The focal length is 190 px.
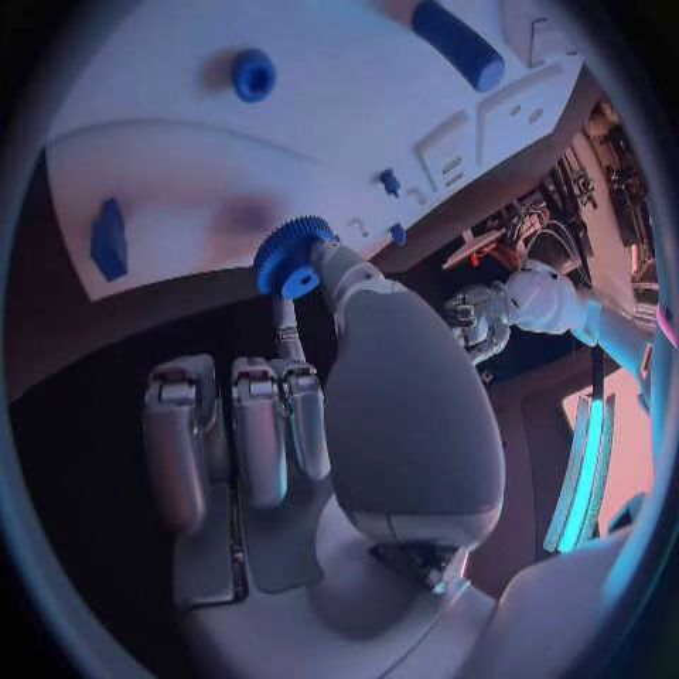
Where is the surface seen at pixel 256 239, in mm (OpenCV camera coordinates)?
(-69, -71, 153)

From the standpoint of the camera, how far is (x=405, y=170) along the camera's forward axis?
150 millimetres

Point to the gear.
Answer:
(290,258)

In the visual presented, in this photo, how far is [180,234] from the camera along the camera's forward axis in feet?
0.307

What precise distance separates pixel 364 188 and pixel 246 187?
107mm

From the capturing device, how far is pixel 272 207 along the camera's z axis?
0.126 metres

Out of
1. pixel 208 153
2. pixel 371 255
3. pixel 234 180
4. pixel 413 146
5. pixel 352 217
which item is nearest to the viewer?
pixel 208 153

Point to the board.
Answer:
(184,157)

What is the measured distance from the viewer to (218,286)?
7.44 inches

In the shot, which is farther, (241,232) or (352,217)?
(352,217)

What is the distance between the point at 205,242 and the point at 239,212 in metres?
0.033

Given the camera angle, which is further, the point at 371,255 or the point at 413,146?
the point at 371,255

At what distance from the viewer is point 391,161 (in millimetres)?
132

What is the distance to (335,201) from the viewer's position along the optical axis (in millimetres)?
156

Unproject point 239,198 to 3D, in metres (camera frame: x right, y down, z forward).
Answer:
(-0.061, -0.072, 0.101)

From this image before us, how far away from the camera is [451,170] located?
15.8 centimetres

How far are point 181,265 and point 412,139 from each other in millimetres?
201

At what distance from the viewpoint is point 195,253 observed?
0.120 m

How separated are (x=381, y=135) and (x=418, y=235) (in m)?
0.315
